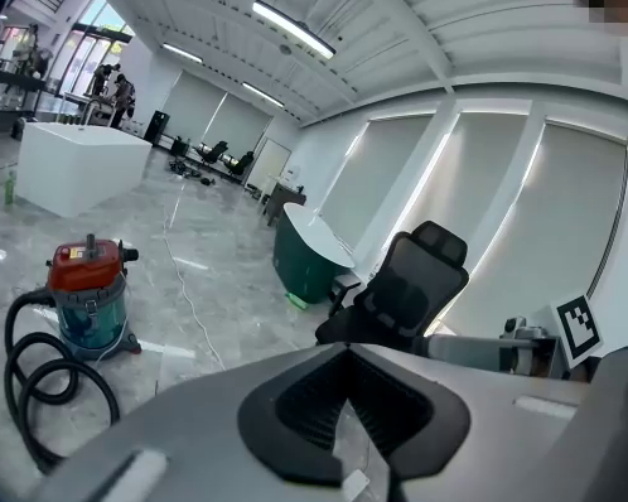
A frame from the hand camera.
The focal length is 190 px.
<question>Give me the range from the camera to the spot at pixel (392, 141). [metres] Return JSON.</question>
<answer>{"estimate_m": 2.27}</answer>
<question>Give me the range from the camera to the spot at pixel (329, 154). [metres] Return JSON.</question>
<answer>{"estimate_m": 3.56}</answer>
<question>Give me the range from the camera to the spot at pixel (365, 199). [metres] Return JSON.</question>
<answer>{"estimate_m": 2.40}</answer>
<question>Give me the range from the camera to the spot at pixel (430, 193). [metres] Return JSON.</question>
<answer>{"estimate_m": 1.59}</answer>
<question>Give me the range from the camera to the spot at pixel (360, 163). [metres] Return JSON.</question>
<answer>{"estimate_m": 2.75}</answer>
<question>Give me the range from the camera to the spot at pixel (486, 151). [metres] Return JSON.</question>
<answer>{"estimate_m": 1.16}</answer>
<question>Check whether the distance from the camera to the spot at pixel (402, 213) exceeds 3.4 m. Return JSON.</question>
<answer>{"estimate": false}</answer>
